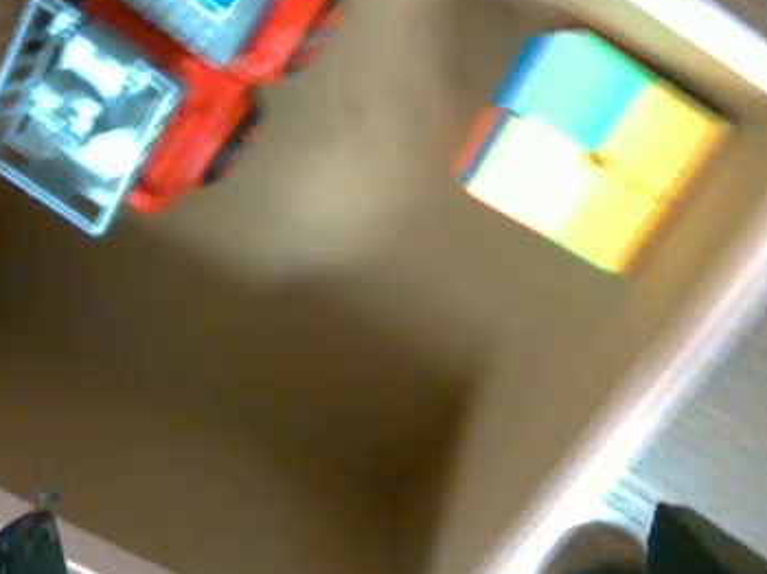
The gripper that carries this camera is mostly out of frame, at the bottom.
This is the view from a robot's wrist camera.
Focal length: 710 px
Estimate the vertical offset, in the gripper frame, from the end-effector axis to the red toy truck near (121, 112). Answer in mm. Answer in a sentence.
The gripper's vertical error to the red toy truck near (121, 112), expressed in its own frame, is 39 mm up.
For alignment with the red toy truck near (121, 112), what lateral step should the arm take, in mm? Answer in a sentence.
The off-center distance of the red toy truck near (121, 112) from the gripper centerline is 53 mm to the left.
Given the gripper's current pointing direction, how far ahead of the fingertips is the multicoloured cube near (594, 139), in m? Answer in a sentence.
The approach depth from the fingertips to the multicoloured cube near (594, 139) is about 0.116 m.
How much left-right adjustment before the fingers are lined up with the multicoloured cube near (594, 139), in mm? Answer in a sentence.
Lining my fingers up with the multicoloured cube near (594, 139) takes a sideways move of 67 mm to the right.
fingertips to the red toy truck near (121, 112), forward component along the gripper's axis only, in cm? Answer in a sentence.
Along the tool axis, the red toy truck near (121, 112) sits beyond the tool tip by 10.1 cm.
